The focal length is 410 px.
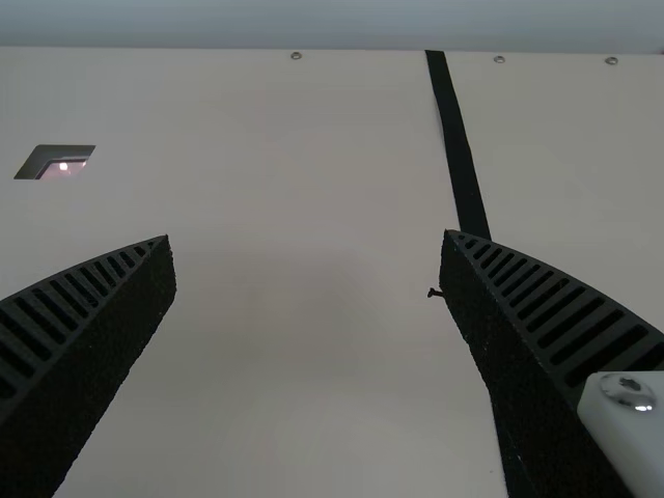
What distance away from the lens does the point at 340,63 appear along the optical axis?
506mm

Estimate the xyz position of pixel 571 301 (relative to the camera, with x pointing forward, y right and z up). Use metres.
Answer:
(0.081, 0.048, -0.011)

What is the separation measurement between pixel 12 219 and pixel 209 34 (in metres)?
0.357

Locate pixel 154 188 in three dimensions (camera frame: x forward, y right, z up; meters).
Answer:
(0.379, -0.167, 0.056)

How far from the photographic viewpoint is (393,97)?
0.461 meters

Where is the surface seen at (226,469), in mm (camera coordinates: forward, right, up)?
(238, -62, -130)

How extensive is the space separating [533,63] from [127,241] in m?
0.503

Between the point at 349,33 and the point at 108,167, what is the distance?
35.9 centimetres

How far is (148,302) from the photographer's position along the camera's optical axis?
104 mm

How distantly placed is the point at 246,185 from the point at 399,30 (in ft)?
1.102

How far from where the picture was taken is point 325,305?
0.990ft

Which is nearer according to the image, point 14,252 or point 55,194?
point 14,252

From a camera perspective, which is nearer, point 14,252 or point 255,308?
point 255,308

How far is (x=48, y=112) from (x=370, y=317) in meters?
0.434

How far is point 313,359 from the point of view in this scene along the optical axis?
0.277 metres

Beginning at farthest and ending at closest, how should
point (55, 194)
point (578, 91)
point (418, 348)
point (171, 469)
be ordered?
point (578, 91), point (55, 194), point (418, 348), point (171, 469)

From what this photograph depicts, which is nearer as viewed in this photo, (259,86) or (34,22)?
(259,86)

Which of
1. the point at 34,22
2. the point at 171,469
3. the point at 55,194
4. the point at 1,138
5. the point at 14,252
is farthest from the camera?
the point at 34,22

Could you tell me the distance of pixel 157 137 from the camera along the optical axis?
0.424 m

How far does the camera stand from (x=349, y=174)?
38.6 cm

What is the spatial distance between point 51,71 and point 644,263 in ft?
2.207

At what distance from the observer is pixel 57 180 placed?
1.271 ft

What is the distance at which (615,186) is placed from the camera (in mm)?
373
